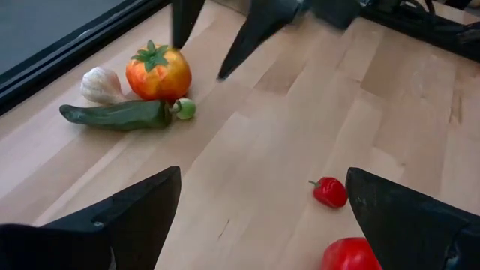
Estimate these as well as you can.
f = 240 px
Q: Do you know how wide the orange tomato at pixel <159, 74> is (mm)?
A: 75 mm
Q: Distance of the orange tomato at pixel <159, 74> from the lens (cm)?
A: 29.2 cm
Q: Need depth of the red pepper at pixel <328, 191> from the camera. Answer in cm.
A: 26.9 cm
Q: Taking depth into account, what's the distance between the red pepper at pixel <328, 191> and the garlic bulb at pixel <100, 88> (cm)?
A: 30.0 cm
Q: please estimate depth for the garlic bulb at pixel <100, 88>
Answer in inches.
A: 11.9 in
